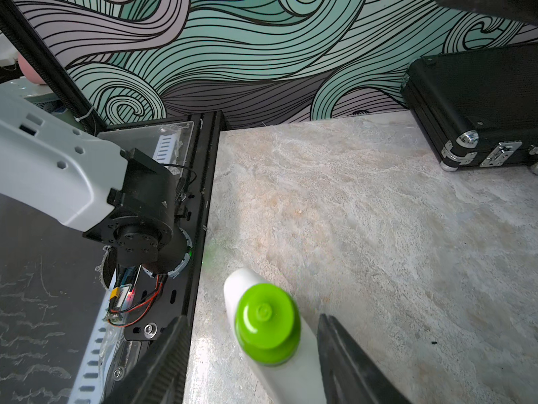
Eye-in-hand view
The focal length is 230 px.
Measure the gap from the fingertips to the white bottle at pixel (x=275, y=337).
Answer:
0.5 inches.
